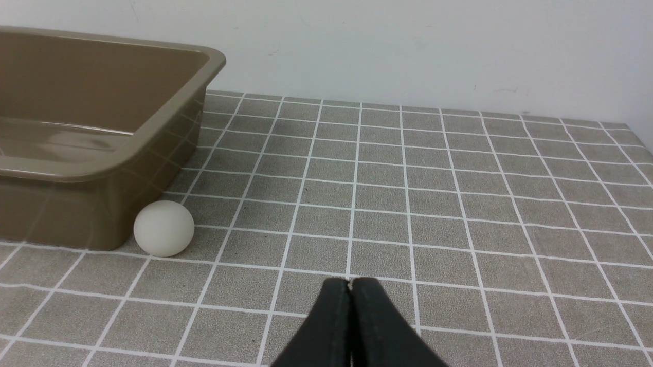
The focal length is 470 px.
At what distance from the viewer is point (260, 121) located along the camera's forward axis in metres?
0.528

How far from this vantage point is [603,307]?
0.312m

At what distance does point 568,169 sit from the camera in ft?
1.490

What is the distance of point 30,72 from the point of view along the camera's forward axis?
0.460m

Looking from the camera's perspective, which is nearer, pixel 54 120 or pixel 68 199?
pixel 68 199

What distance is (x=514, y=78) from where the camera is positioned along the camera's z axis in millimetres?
542

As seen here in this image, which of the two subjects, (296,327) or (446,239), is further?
(446,239)

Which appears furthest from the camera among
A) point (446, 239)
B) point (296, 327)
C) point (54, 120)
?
point (54, 120)

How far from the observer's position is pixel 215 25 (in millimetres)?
537

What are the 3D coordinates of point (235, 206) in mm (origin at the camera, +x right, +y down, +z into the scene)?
(-78, 20, 399)

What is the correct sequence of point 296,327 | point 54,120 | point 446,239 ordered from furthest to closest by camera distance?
point 54,120 → point 446,239 → point 296,327

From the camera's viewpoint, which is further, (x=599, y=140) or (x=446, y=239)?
(x=599, y=140)

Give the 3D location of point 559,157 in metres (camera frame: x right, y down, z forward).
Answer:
(0.237, -0.026, 0.473)

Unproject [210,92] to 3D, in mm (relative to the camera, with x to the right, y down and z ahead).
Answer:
(-144, -113, 588)

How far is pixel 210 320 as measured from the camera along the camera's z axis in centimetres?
30.0

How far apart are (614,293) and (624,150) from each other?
0.229 metres

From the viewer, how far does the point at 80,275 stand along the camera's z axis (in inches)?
13.00

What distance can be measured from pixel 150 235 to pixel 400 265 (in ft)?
0.589

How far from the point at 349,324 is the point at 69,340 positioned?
260 mm

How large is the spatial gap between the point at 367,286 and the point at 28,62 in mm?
477

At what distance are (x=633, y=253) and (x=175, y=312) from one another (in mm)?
341

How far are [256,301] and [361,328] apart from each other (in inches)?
9.17

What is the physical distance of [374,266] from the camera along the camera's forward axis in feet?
1.120
